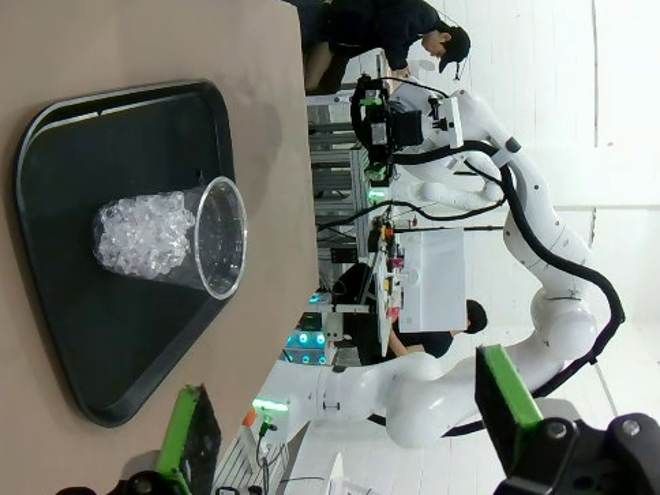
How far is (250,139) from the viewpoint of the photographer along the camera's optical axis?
26.74 inches

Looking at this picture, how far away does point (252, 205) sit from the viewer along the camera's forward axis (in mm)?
701

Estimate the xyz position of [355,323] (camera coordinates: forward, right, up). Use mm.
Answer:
(3088, 159, -485)

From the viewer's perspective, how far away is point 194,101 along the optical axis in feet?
1.696

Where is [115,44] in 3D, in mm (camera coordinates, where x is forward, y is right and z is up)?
(374, -187, 175)

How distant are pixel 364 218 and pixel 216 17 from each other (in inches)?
82.74

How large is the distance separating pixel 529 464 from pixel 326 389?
2.949 ft

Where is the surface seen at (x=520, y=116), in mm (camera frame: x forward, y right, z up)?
(3650, 1523, 1049)

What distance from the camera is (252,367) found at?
0.724 m

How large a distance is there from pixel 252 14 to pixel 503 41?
345.0 centimetres

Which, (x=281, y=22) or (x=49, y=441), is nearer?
(x=49, y=441)

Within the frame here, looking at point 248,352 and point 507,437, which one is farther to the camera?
point 248,352

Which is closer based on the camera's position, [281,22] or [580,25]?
[281,22]

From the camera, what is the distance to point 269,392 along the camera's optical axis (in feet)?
3.192

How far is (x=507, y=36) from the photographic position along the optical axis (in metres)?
3.464

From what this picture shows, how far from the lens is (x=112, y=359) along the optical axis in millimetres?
395

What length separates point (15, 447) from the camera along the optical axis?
11.02 inches

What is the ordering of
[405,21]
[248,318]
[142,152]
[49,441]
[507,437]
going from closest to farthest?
[507,437]
[49,441]
[142,152]
[248,318]
[405,21]

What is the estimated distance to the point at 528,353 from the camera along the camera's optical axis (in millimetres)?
845

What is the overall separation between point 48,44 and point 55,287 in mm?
180

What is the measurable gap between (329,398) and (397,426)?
15.0cm

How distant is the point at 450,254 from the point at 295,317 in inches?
80.08

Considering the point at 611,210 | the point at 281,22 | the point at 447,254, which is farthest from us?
the point at 611,210
